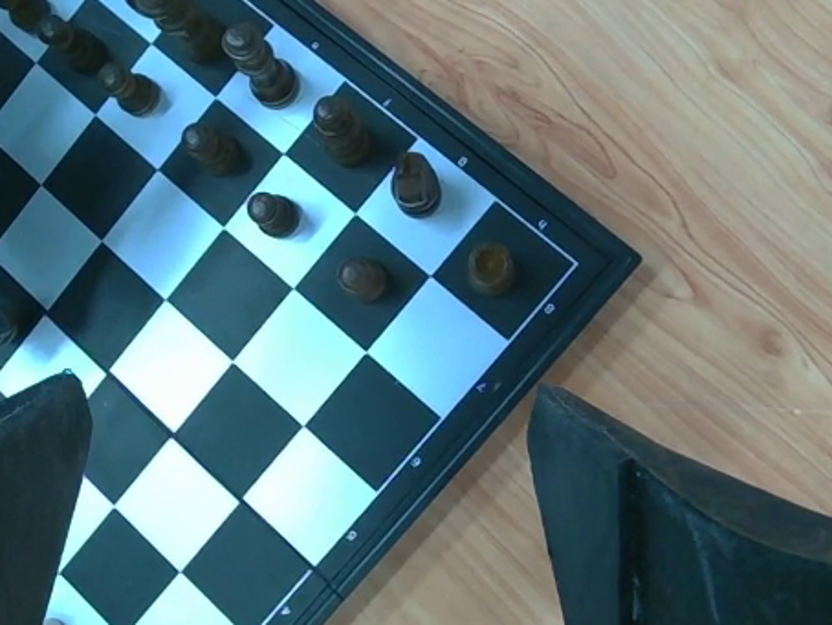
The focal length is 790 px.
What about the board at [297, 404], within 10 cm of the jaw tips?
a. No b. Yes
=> a
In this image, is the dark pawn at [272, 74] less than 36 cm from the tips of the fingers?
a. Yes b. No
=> a
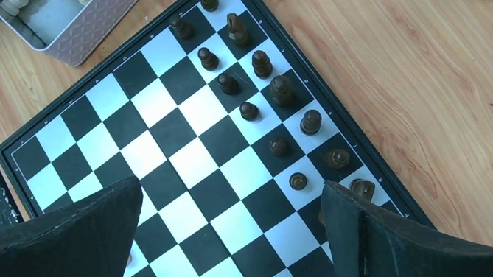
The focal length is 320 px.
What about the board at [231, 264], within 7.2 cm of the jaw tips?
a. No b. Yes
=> a
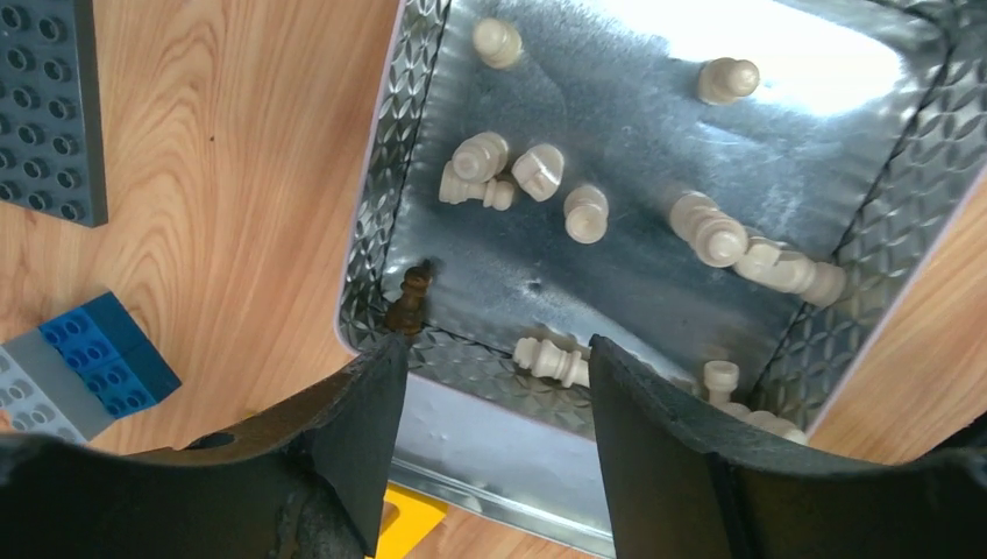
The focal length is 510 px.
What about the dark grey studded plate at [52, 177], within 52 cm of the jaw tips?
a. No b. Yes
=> b
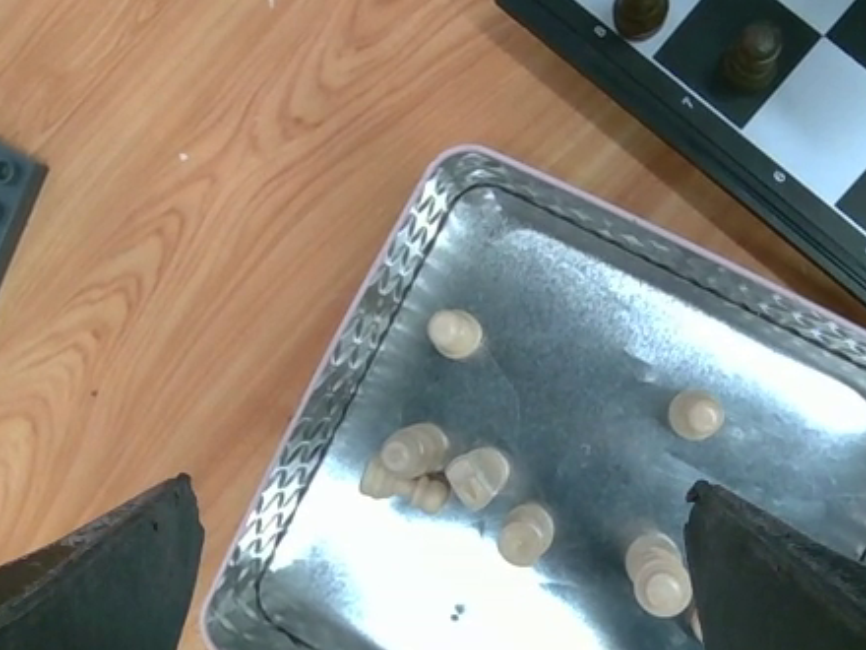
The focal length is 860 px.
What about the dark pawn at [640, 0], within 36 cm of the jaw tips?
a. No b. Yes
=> b
